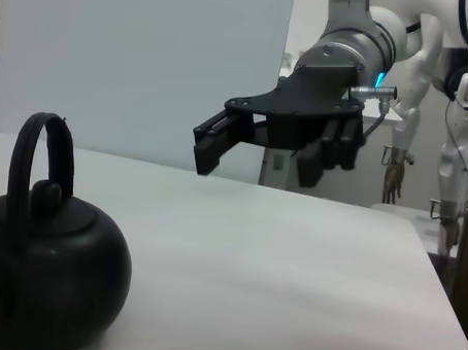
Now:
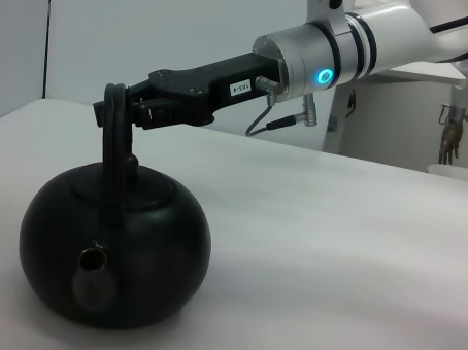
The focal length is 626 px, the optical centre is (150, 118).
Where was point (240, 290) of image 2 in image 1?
[160, 317]
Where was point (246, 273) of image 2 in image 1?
[168, 300]
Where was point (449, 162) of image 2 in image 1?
[393, 201]
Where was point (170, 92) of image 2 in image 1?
moved
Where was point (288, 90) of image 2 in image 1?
moved
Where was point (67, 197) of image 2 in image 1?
out of view
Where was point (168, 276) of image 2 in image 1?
[82, 300]
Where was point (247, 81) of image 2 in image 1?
moved
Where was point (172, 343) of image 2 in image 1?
out of view
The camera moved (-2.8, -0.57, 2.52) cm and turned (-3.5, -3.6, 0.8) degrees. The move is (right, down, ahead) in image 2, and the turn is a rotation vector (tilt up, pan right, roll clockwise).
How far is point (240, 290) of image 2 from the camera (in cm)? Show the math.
Same point in image 1: (160, 317)
Lens distortion: small
With the camera's turn undone = (160, 317) rotated by (3.5, 3.6, -0.8) degrees = (201, 276)
Disparity in x = 201 - 240 = -39 px
Pixels from centre = 201 - 150 = 51 px
Depth = (focal length * move right - pixels from centre * move ahead) / disparity = (626 * (-2.8) - 51 * 2.52) / (-39) = (-1752.8 - 128.52) / (-39) = -1881.32 / (-39) = 48.2 cm
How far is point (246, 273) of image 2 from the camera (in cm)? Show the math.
Same point in image 1: (168, 300)
Lens distortion: small
With the camera's turn undone = (168, 300) rotated by (3.5, 3.6, -0.8) degrees = (209, 259)
Disparity in x = 209 - 246 = -37 px
Pixels from centre = 209 - 150 = 59 px
Depth = (focal length * move right - pixels from centre * move ahead) / disparity = (626 * (-2.8) - 59 * 2.52) / (-37) = (-1752.8 - 148.68) / (-37) = -1901.48 / (-37) = 51.4 cm
